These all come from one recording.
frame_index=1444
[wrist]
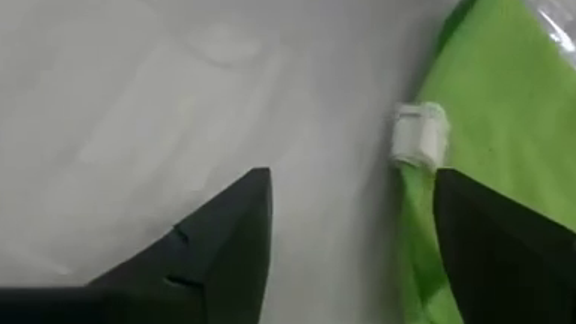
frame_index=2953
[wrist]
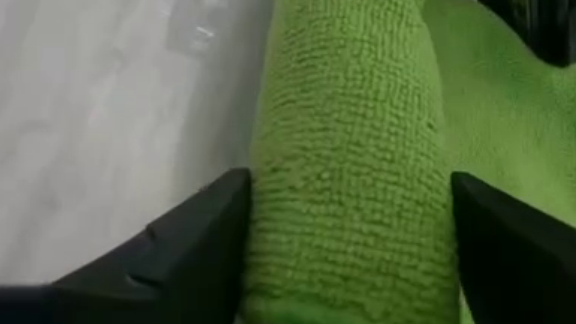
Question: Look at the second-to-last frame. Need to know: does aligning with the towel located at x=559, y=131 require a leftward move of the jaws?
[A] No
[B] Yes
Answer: A

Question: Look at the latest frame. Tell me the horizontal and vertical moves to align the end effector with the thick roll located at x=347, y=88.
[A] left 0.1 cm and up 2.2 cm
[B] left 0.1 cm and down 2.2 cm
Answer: A

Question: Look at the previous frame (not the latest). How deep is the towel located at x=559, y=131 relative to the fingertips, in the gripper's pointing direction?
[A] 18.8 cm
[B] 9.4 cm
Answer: B

